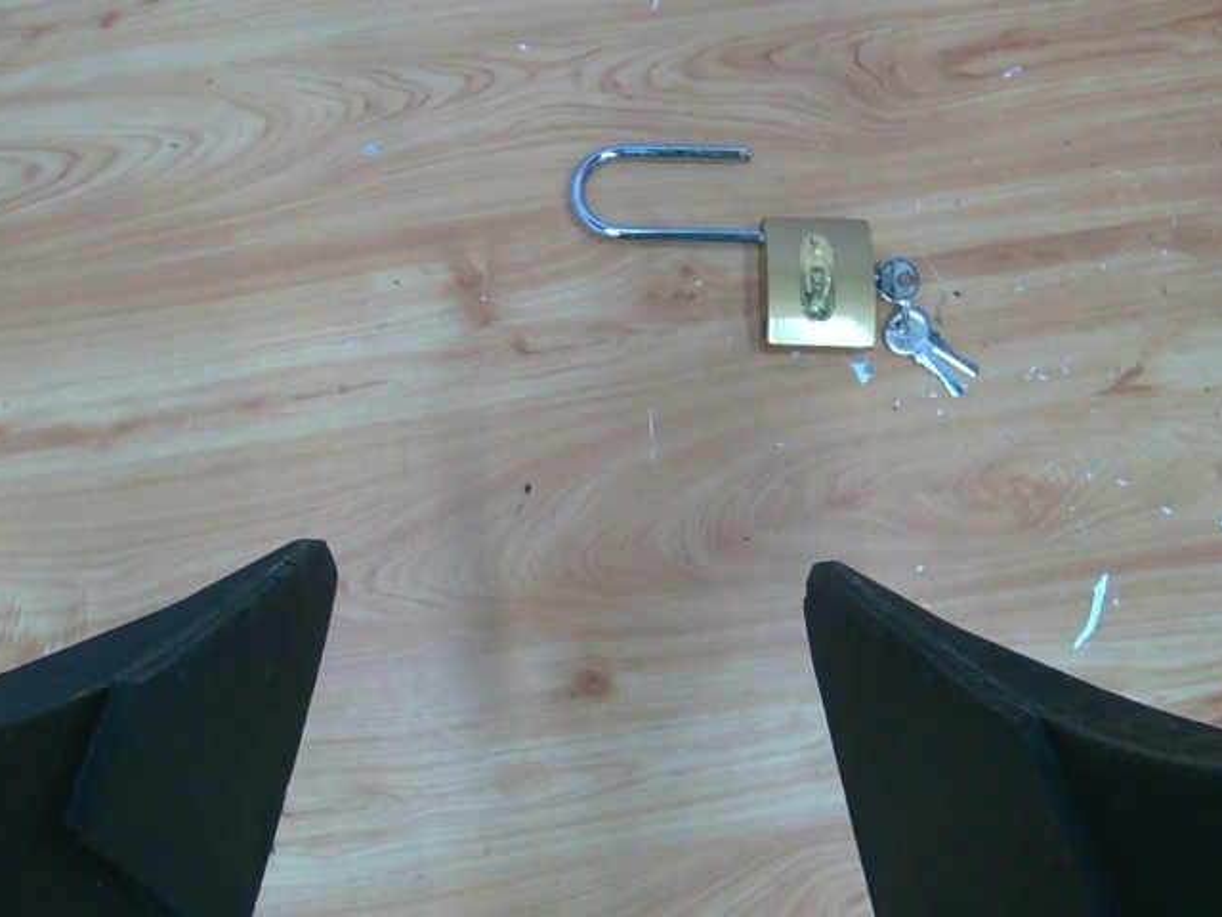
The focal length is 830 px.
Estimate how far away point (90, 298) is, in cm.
34.9
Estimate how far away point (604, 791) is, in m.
0.324
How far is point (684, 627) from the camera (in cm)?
33.3
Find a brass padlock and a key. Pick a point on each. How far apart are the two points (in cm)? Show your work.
Brass padlock: at (816, 249), depth: about 34.1 cm
Key: at (907, 333), depth: about 35.0 cm
Gap across the image: about 5.3 cm
Depth gap = 35.0 - 34.1 = 0.9 cm
Straight-line distance = sqrt(gap across the image^2 + depth gap^2) = sqrt(5.3^2 + 0.9^2) = 5.4 cm
